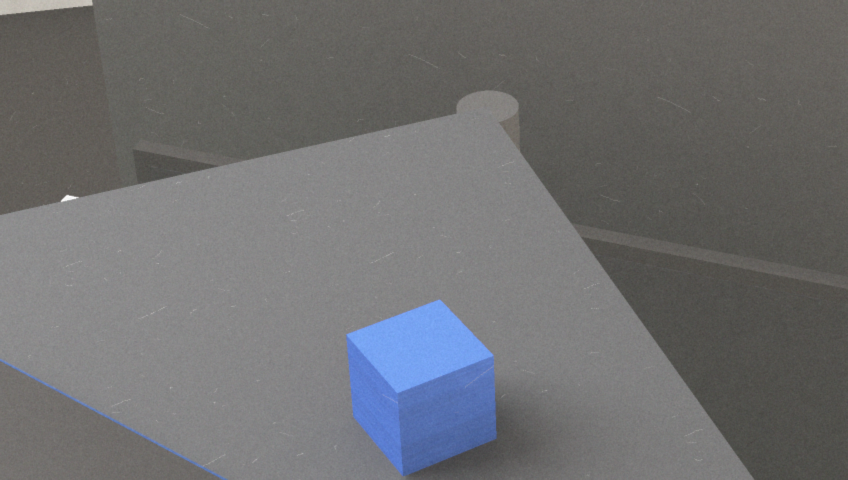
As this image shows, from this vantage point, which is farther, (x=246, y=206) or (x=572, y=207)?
(x=572, y=207)

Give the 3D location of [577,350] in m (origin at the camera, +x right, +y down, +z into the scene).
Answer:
(0.043, 0.031, 0.570)

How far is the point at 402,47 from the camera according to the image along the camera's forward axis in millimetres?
1096

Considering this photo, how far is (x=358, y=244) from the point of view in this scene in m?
0.617

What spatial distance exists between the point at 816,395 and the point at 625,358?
34.4 centimetres

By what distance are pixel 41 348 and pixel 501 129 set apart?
0.563ft

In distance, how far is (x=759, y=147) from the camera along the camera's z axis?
1042mm

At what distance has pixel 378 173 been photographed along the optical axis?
2.125ft

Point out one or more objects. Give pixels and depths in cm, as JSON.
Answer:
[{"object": "block", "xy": [422, 386], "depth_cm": 51.8}]

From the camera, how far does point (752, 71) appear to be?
3.342 ft

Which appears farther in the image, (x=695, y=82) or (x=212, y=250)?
(x=695, y=82)

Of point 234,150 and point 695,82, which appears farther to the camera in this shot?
point 234,150

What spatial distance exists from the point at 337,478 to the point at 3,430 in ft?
0.296

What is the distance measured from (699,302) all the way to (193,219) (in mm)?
319

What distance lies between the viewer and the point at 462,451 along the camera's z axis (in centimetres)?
53.8

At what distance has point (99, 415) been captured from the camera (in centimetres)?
54.4

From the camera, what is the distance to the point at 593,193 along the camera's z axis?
3.609ft

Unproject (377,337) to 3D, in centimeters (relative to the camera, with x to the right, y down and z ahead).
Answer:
(-1.2, 2.5, 53.4)
